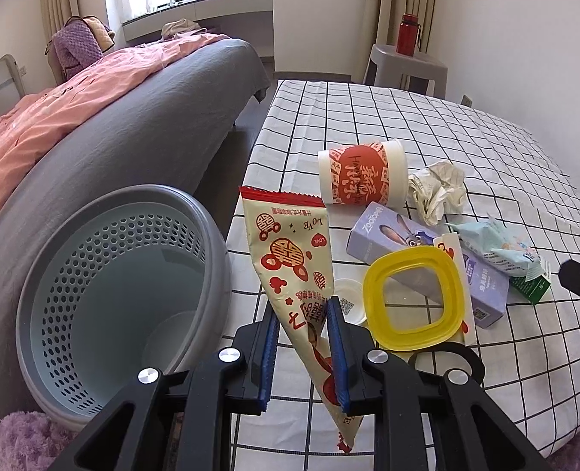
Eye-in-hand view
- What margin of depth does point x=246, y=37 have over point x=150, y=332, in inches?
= 55.1
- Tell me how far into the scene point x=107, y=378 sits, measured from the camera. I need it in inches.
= 10.6
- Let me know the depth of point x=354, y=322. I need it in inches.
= 7.4
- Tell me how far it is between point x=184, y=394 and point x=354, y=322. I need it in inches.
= 5.8
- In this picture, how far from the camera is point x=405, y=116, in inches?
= 16.4
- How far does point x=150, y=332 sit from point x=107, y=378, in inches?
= 5.5
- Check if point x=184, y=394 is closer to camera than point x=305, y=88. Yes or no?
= Yes
